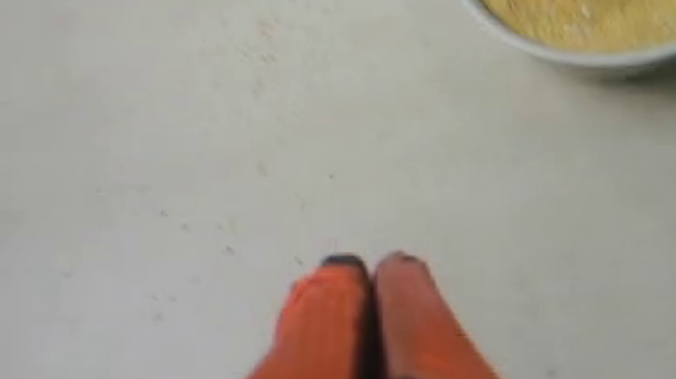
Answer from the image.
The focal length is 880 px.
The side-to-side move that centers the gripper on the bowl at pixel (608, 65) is 9 cm right.
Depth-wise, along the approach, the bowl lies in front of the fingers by 20 cm.
